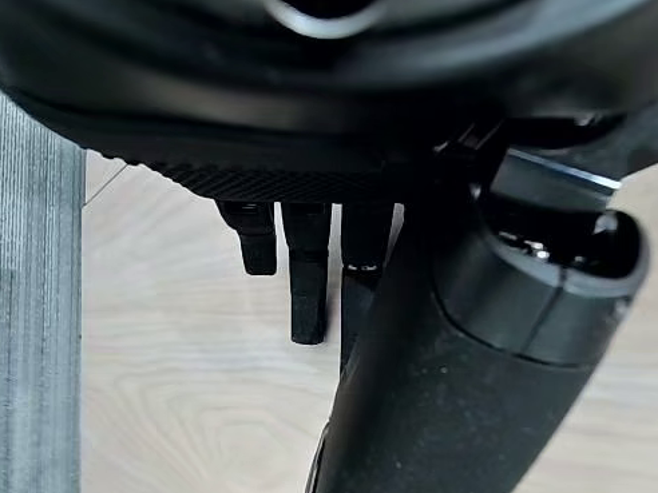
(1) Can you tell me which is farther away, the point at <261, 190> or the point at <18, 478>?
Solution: The point at <18, 478>.
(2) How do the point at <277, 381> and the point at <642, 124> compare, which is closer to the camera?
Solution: The point at <642, 124>.
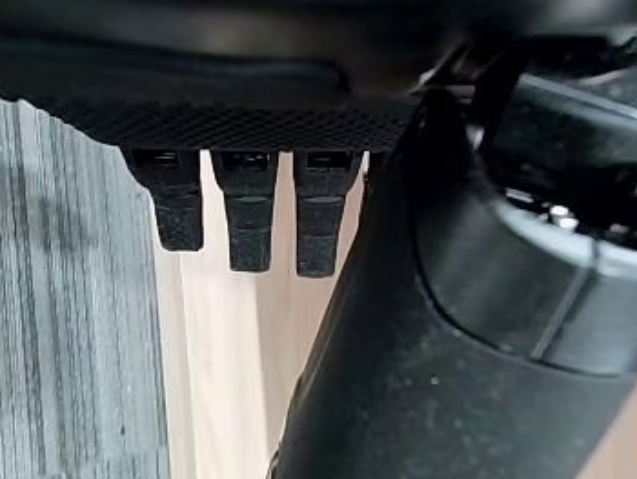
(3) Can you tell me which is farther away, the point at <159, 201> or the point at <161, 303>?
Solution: The point at <161, 303>.
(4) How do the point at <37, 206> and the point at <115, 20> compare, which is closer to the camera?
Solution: The point at <115, 20>.
